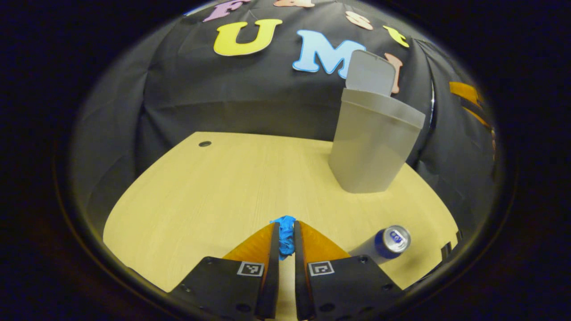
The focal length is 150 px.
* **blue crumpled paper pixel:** [285, 232]
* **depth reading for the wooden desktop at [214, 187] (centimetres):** 33
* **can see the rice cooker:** 0.
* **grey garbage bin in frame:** 1.
